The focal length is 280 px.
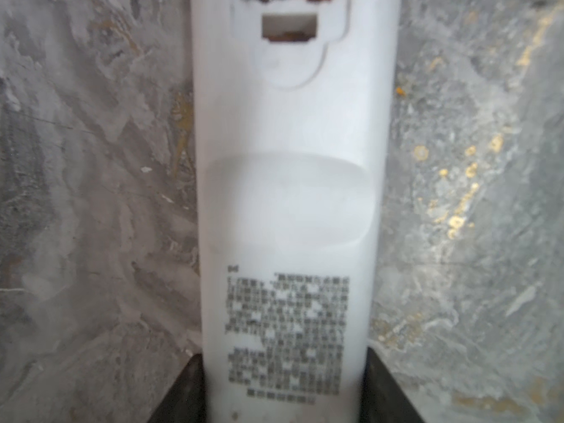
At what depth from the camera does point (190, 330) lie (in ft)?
0.38

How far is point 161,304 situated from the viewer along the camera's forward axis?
0.376 feet

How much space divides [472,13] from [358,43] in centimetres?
3.6

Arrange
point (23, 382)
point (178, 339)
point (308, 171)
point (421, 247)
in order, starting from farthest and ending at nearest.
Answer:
1. point (23, 382)
2. point (178, 339)
3. point (421, 247)
4. point (308, 171)

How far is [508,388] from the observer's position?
0.10 metres

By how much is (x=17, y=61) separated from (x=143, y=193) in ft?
0.20

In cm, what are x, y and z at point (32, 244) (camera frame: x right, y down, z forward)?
(-10.4, 1.3, 11.8)

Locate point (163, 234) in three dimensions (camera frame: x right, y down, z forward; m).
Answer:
(-0.044, 0.008, 0.106)

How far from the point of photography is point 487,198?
0.08 m

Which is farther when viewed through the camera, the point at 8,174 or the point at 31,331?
the point at 31,331

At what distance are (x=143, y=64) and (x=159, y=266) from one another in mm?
67

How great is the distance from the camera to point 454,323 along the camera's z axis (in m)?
0.10

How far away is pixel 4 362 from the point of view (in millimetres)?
141

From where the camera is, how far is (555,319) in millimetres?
90

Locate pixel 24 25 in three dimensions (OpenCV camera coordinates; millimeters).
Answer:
(-87, -59, 94)

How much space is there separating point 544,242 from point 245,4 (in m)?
0.10

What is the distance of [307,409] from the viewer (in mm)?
83

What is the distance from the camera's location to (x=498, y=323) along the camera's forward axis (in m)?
0.09

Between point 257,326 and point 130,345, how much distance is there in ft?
0.25

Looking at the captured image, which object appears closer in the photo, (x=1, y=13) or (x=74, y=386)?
(x=1, y=13)

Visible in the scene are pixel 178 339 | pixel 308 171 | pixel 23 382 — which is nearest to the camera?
pixel 308 171

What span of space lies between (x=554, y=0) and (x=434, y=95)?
32 mm
